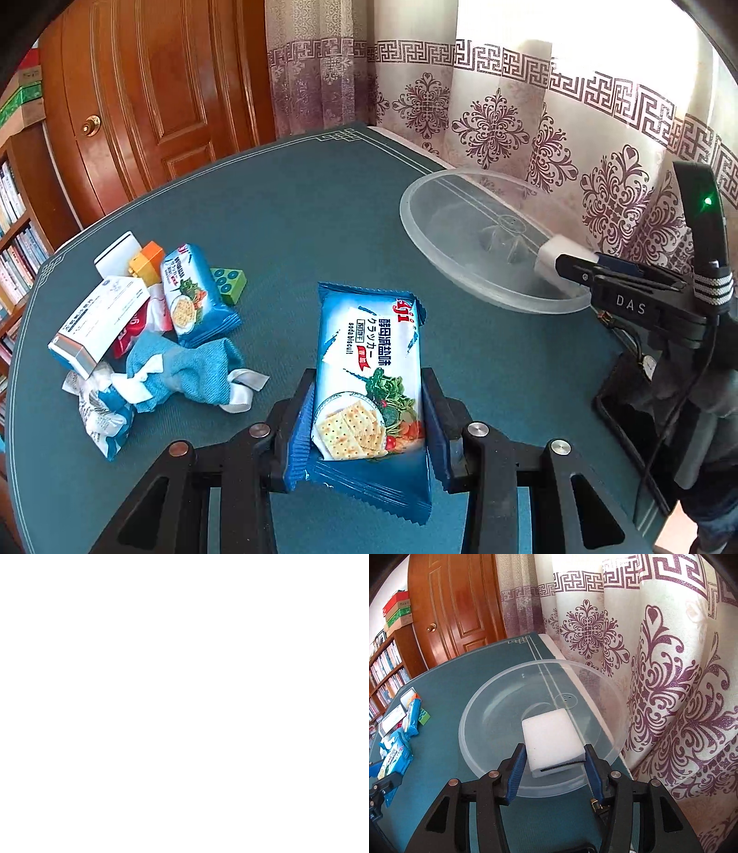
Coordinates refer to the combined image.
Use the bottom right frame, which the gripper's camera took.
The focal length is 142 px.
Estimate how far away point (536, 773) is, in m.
0.10
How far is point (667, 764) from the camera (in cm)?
8.2
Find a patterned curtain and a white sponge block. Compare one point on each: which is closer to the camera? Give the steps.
Patterned curtain: pixel (669, 692), depth ~ 7.7 cm
White sponge block: pixel (551, 738), depth ~ 11.5 cm
Compare the depths: 7.7 < 11.5
Closer to the camera: patterned curtain
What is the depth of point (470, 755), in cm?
13.1
